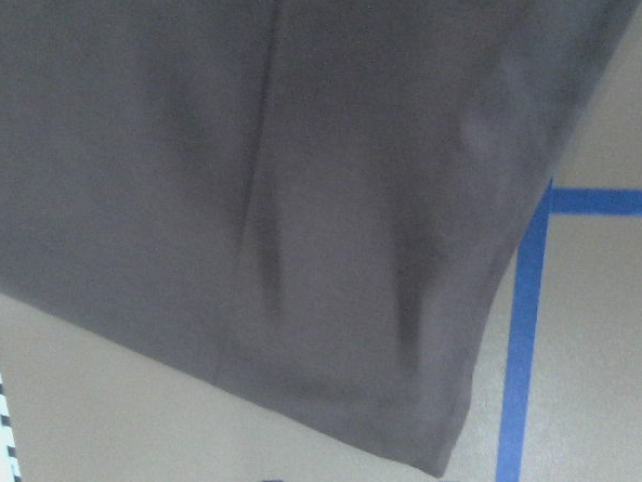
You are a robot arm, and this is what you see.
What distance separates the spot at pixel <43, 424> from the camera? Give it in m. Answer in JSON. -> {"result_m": 0.267}
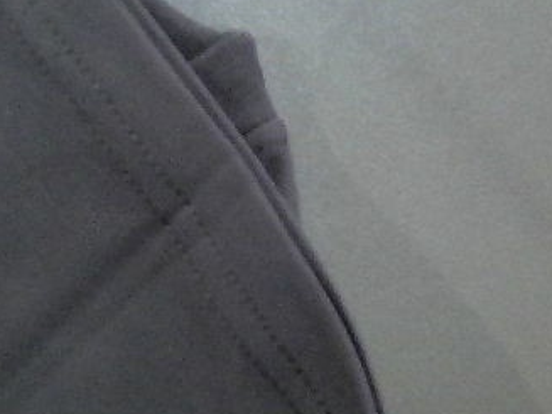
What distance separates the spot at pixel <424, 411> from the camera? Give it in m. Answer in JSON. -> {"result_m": 0.154}
